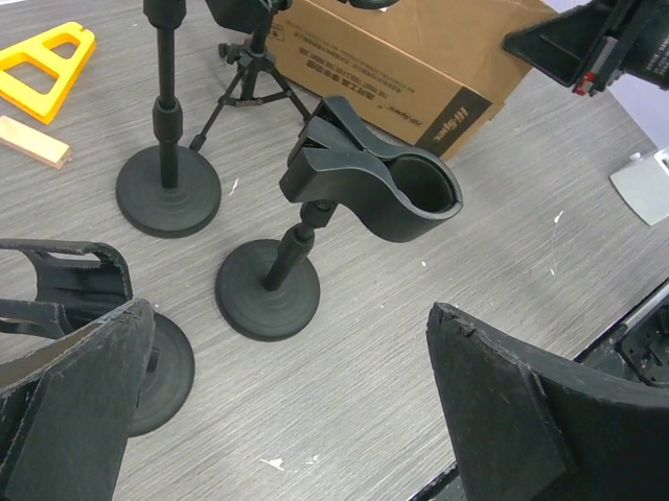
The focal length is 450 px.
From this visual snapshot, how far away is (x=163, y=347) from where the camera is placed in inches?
15.95

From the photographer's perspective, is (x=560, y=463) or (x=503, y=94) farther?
(x=503, y=94)

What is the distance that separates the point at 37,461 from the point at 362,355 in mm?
419

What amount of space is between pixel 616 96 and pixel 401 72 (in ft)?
1.657

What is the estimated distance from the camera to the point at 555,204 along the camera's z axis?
0.657m

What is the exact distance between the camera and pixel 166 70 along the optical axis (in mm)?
314

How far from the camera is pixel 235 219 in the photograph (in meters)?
0.494

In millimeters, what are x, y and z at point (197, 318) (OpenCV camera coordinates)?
(-137, 68, 441)

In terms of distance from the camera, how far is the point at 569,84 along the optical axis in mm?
417

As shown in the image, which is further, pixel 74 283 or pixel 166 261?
pixel 166 261

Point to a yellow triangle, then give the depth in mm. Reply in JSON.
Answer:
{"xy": [30, 63], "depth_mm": 481}

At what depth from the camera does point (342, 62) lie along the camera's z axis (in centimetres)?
52.3

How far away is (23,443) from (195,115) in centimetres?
50.7

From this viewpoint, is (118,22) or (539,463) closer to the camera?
(539,463)

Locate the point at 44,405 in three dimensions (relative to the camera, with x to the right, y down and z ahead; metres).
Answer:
(-0.054, 0.029, 0.080)

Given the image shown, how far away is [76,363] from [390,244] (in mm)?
470

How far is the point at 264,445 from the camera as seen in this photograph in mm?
419

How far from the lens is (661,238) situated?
698 mm
